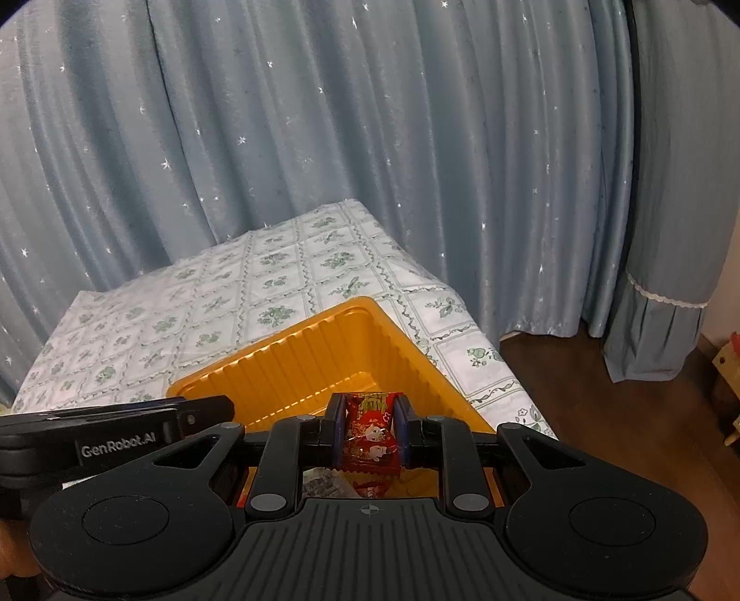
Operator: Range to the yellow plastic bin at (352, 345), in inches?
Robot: Judging by eye, the yellow plastic bin at (352, 345) is 13.0 in from the camera.
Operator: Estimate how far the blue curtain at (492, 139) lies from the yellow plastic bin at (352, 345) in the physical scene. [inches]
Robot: The segment joining the yellow plastic bin at (352, 345) and the blue curtain at (492, 139) has a length of 29.6 in.
